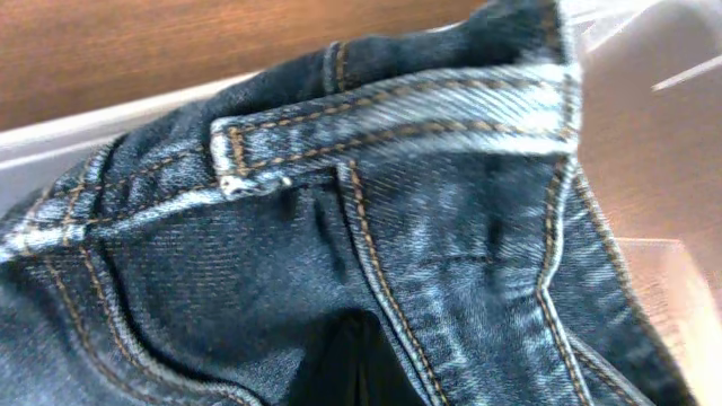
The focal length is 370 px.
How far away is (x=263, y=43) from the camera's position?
23.4cm

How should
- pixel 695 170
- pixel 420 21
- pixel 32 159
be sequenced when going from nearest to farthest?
pixel 32 159 < pixel 420 21 < pixel 695 170

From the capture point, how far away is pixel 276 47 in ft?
0.772

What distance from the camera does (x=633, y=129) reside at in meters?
0.277

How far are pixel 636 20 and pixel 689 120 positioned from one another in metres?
0.090

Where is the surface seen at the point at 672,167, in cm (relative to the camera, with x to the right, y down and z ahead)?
(23.8, -2.8, 27.8)

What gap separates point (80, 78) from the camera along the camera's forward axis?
211 mm

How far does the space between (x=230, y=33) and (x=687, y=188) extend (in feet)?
1.148

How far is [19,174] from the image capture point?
199 mm

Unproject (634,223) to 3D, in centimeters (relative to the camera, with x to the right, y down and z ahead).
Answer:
(19.9, 1.4, 26.5)

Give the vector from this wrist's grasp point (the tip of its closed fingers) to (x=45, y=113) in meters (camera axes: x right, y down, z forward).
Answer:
(-0.179, -0.085, 0.110)

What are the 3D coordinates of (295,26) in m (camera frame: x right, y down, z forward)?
(-0.044, -0.117, 0.240)

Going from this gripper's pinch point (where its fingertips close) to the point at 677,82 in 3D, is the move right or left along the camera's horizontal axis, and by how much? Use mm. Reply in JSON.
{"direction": "right", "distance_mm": 253}

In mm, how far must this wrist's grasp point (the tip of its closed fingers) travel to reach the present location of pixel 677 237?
294

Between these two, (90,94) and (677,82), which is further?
(677,82)

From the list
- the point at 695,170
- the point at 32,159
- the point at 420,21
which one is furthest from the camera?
the point at 695,170

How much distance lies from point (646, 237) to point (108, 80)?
0.374 meters

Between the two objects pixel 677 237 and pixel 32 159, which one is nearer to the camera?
pixel 32 159

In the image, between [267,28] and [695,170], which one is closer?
[267,28]

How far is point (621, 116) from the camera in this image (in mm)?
276

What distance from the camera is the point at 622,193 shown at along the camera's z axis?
0.267 m

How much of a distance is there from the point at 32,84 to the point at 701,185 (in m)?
0.459

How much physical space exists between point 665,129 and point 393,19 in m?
0.227

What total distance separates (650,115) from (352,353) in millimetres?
323

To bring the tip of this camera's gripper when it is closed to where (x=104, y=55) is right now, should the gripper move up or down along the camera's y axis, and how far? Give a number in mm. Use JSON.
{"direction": "up", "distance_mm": 122}

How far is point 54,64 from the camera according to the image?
21.0 cm

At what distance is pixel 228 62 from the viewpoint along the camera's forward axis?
0.748ft
